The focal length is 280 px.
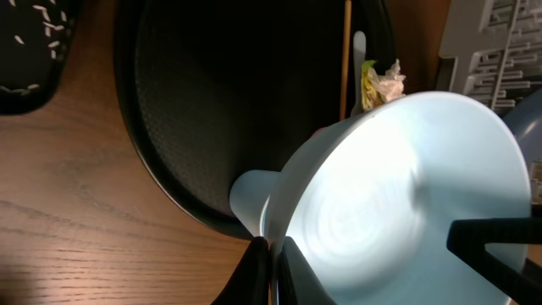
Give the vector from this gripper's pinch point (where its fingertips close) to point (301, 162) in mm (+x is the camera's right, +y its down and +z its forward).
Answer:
(12, -30, 6)

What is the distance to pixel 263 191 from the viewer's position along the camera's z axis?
24.3cm

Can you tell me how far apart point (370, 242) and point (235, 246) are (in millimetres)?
205

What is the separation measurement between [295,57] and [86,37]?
201 millimetres

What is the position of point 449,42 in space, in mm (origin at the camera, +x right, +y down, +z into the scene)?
(313, -195, 483)

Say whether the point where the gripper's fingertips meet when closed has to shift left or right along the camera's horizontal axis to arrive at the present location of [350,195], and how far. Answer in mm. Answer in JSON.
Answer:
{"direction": "right", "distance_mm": 38}

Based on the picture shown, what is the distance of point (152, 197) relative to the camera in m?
0.256

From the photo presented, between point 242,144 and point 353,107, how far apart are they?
16.8 centimetres

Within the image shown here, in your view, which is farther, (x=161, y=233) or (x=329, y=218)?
(x=161, y=233)

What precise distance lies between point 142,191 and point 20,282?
0.107 metres

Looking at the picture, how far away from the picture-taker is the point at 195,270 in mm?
291

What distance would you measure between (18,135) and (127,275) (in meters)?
0.148

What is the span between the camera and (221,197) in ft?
0.953

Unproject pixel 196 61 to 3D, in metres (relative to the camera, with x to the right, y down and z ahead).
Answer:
(-0.071, -0.085, 0.256)

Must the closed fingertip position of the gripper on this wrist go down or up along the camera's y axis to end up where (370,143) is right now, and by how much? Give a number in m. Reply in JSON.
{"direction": "up", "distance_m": 0.038}

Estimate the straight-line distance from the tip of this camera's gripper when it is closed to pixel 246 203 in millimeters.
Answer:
162

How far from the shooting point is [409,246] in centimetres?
14.6

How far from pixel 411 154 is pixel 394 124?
1.01 inches

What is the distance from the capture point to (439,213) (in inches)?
5.61

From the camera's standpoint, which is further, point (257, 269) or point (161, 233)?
point (161, 233)

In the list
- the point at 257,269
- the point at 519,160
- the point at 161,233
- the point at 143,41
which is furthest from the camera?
the point at 161,233

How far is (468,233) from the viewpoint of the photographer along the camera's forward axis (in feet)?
0.400

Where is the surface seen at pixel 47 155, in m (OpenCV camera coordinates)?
(-0.172, 0.002, 0.208)

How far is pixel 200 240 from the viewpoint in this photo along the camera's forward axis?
28.9 centimetres

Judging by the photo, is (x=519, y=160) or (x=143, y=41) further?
(x=143, y=41)

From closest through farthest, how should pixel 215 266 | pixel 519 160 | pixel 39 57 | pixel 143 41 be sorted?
pixel 519 160 → pixel 39 57 → pixel 143 41 → pixel 215 266

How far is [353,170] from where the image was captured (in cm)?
12.9
